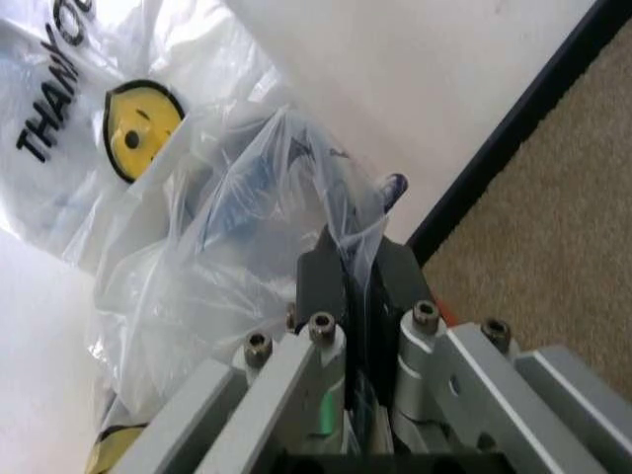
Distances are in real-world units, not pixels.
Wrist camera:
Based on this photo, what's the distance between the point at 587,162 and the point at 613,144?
approximately 1.1 in
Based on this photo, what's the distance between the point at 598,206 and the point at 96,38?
approximately 20.8 in
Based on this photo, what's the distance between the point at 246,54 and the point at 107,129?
approximately 7.1 in
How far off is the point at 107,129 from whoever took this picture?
approximately 13.1 in
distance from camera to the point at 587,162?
approximately 15.3 in
